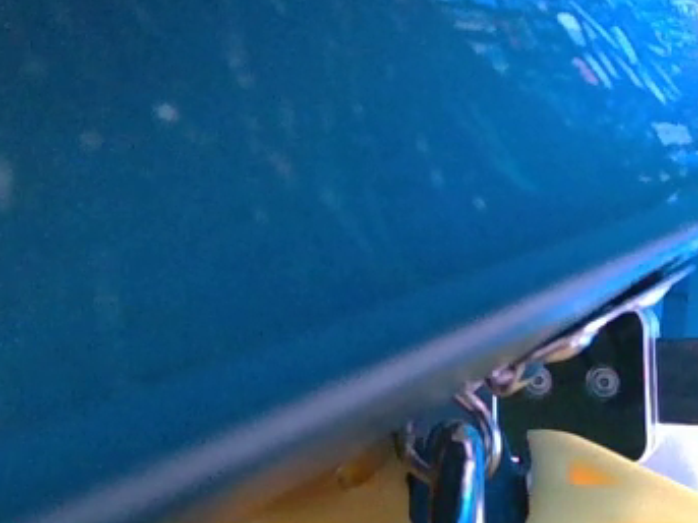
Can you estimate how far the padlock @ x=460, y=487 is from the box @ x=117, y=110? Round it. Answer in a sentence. The vector from the box @ x=117, y=110 to the padlock @ x=460, y=487 has a length of 5 cm.
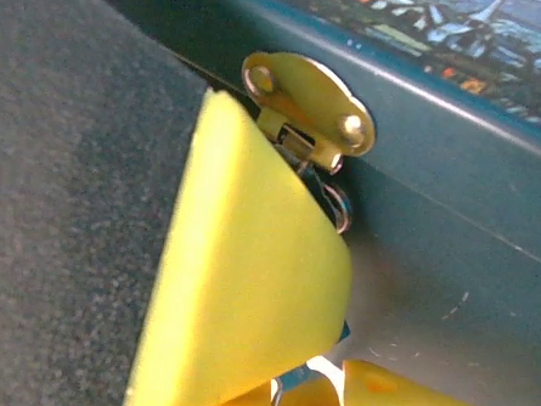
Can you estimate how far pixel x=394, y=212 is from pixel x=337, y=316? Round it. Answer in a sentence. The vector from pixel x=337, y=316 to pixel x=394, y=212 has a length of 2 cm.
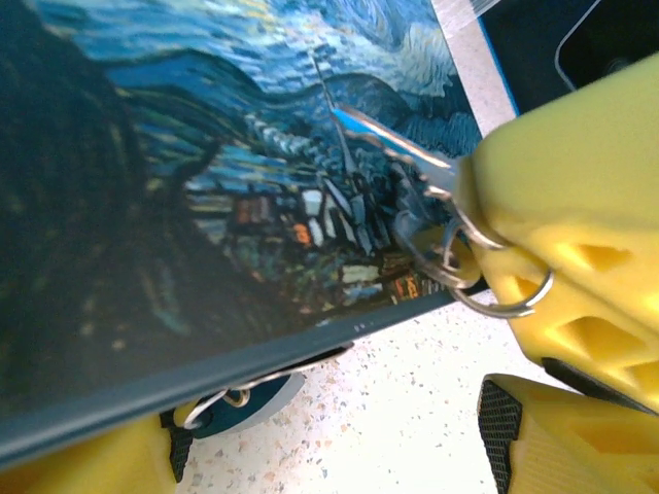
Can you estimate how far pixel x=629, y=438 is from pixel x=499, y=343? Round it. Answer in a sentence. The vector from pixel x=499, y=343 to pixel x=629, y=438 has a length of 20 cm.
